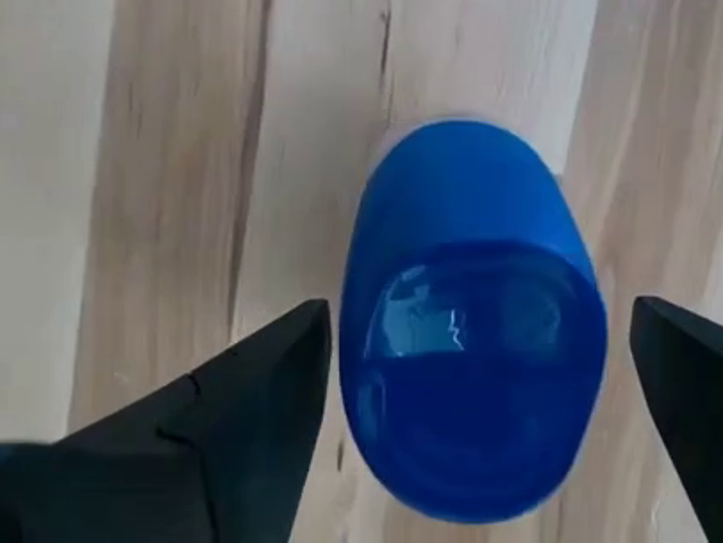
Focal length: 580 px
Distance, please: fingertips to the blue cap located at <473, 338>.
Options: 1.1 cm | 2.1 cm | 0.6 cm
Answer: 2.1 cm
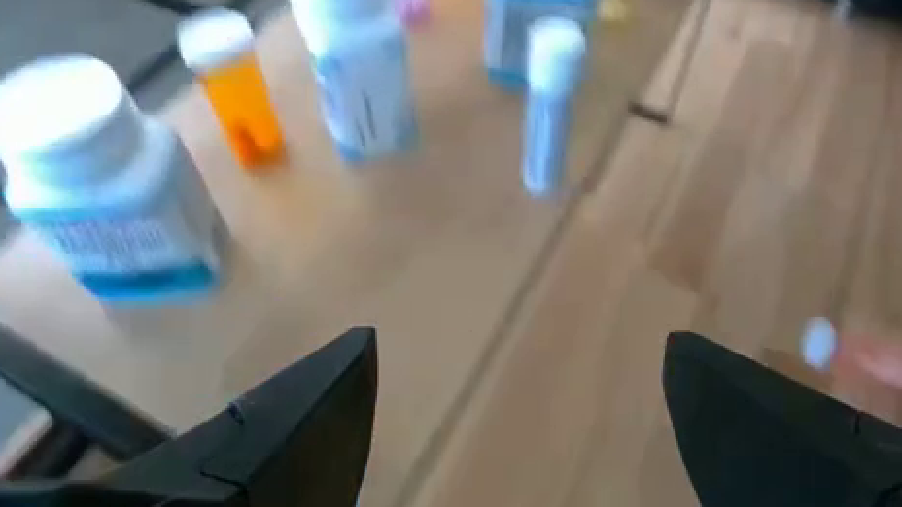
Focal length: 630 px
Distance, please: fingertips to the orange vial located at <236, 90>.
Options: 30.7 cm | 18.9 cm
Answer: 18.9 cm
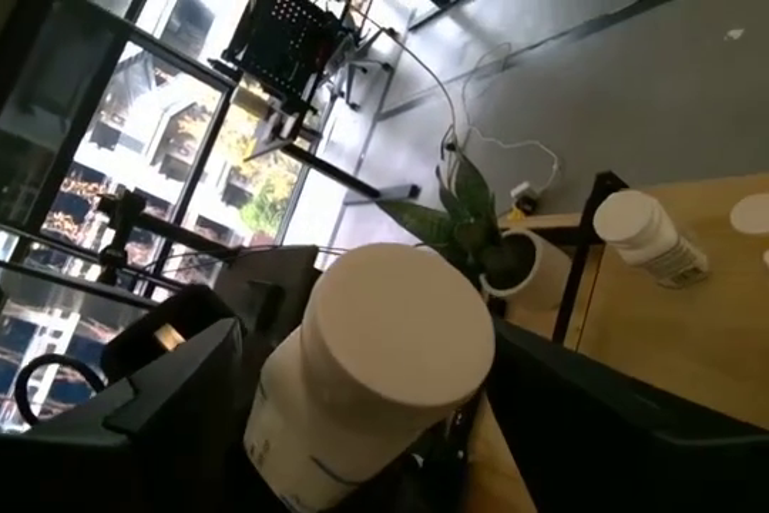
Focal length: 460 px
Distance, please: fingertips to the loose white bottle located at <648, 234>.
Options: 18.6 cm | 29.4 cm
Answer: 29.4 cm
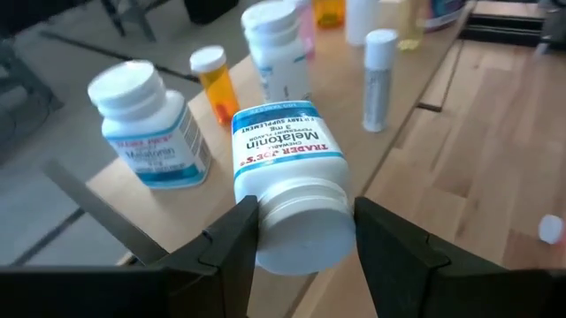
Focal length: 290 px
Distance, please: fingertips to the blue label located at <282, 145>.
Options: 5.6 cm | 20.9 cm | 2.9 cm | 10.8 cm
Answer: 2.9 cm
